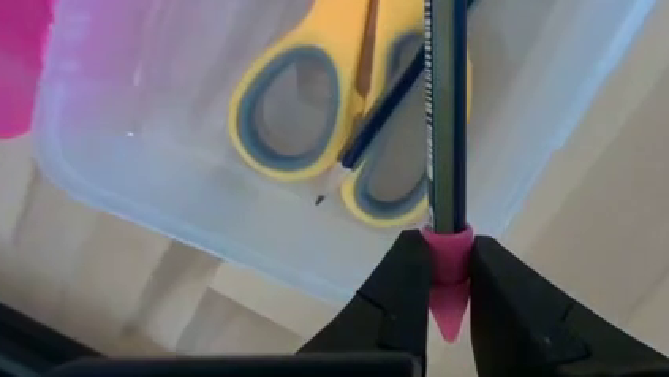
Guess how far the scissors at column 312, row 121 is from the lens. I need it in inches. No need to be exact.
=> approx. 7 inches
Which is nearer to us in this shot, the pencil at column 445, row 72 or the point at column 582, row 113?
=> the pencil at column 445, row 72
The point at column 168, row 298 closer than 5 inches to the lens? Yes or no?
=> no
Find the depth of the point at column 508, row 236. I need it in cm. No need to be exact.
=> approx. 18 centimeters
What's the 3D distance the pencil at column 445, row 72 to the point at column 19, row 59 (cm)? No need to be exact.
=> approx. 17 centimeters
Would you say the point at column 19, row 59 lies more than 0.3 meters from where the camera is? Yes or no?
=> no
